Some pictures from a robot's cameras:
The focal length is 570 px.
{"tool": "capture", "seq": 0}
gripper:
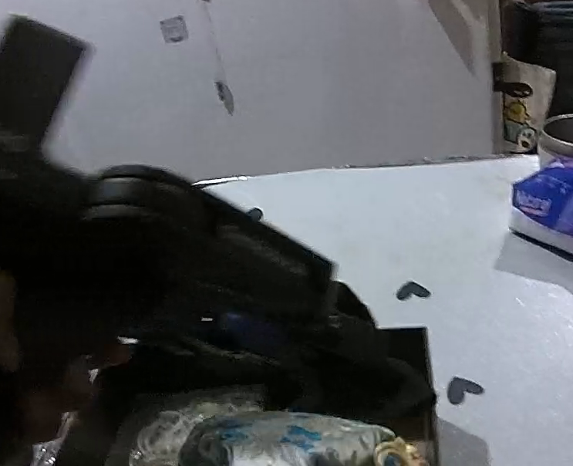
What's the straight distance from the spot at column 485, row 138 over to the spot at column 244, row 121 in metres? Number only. 0.55
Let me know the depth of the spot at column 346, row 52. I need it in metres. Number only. 1.21
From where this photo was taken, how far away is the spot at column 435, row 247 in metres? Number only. 0.52
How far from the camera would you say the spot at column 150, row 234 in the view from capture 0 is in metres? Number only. 0.16
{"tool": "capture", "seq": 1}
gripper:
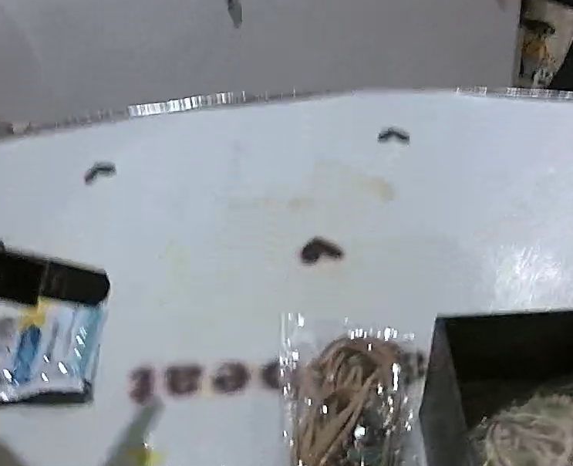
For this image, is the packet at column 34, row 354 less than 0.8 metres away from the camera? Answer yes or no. Yes
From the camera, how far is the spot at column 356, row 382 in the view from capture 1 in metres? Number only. 0.27
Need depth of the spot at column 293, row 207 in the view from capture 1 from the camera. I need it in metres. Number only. 0.42
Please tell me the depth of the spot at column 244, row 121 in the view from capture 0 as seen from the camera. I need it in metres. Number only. 1.31
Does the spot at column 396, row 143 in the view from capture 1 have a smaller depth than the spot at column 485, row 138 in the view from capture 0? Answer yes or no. Yes
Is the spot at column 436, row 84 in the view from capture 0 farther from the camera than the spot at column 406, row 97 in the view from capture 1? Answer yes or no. Yes
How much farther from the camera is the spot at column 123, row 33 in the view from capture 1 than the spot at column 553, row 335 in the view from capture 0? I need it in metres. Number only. 0.73
